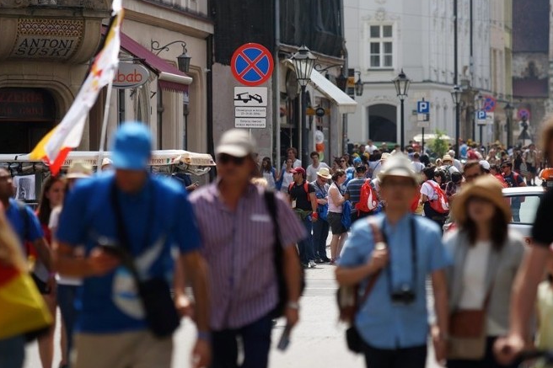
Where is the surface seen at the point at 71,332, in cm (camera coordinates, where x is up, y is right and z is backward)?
(-103, -143, -1102)

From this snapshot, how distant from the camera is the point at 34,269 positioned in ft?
37.7

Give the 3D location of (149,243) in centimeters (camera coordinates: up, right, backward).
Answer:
(-26, -55, -687)

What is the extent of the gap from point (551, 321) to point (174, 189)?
2185 mm

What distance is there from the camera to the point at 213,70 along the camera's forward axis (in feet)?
129

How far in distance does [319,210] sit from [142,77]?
13.3 feet

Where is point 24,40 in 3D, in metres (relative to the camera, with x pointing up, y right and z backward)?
(2.38, -4.19, -26.27)

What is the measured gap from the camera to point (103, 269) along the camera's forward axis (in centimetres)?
673

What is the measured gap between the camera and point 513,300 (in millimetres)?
6683

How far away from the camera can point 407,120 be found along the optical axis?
78714 mm

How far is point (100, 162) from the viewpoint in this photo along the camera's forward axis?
50.0 feet

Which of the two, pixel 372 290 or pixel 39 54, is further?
pixel 39 54

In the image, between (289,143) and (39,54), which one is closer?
(39,54)

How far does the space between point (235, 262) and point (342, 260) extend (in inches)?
21.4

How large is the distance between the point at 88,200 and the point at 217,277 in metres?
1.25

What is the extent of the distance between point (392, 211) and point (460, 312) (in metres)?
0.60

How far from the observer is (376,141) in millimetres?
79349

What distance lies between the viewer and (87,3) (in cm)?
2668

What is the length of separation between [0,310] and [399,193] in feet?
6.96

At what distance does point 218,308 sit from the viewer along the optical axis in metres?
7.98

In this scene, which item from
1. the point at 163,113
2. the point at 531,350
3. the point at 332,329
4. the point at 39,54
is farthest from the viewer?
the point at 163,113

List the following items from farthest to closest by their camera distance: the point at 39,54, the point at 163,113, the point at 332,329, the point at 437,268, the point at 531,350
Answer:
1. the point at 163,113
2. the point at 39,54
3. the point at 332,329
4. the point at 437,268
5. the point at 531,350

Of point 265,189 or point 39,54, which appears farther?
point 39,54
